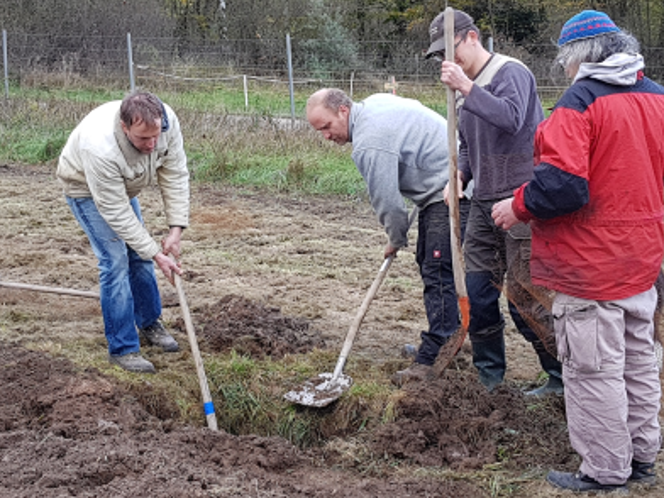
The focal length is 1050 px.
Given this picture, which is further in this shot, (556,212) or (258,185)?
(258,185)

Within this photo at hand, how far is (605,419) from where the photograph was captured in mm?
4171

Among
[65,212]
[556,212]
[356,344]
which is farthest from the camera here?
[65,212]

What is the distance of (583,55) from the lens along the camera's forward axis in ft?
13.4

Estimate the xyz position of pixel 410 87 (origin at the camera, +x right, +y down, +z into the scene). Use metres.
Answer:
(1.44, -2.97, 19.21)

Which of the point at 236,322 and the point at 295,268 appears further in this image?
the point at 295,268

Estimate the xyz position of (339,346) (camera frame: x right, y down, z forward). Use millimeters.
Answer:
(41, 563, 6144)

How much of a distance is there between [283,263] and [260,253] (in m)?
0.43

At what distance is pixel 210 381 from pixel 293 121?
896 centimetres

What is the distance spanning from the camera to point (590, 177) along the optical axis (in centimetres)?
400

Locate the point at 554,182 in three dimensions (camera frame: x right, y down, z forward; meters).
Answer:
(0.82, -0.25, 3.90)

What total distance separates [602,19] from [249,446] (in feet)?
7.63

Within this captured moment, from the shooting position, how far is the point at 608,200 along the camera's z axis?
13.1 ft

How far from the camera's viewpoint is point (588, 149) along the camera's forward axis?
393 cm

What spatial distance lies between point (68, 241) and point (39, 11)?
578 inches

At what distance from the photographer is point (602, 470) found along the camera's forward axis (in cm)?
420

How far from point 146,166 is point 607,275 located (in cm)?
262

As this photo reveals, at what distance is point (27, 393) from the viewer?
16.8 feet

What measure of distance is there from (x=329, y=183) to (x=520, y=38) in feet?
67.9

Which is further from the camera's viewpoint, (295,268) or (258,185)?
(258,185)

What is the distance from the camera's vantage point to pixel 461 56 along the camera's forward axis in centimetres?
494

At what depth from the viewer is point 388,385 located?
542 centimetres

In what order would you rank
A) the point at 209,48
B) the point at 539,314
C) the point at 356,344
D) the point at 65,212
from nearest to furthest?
1. the point at 539,314
2. the point at 356,344
3. the point at 65,212
4. the point at 209,48
